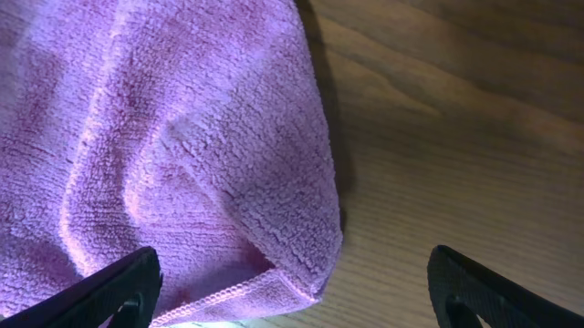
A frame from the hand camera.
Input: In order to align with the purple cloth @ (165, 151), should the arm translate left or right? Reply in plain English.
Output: To grasp the purple cloth @ (165, 151), the jaws have to slide left.
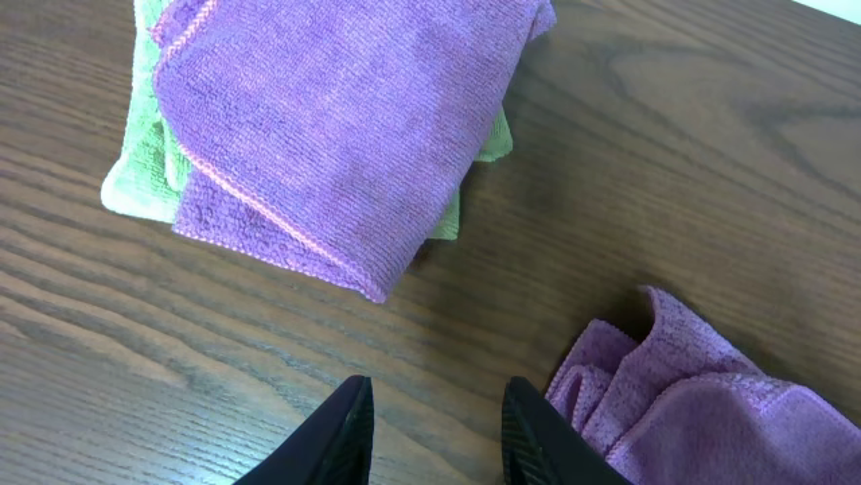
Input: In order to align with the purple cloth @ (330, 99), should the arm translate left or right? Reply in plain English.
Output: To grasp the purple cloth @ (330, 99), the jaws have to slide left.
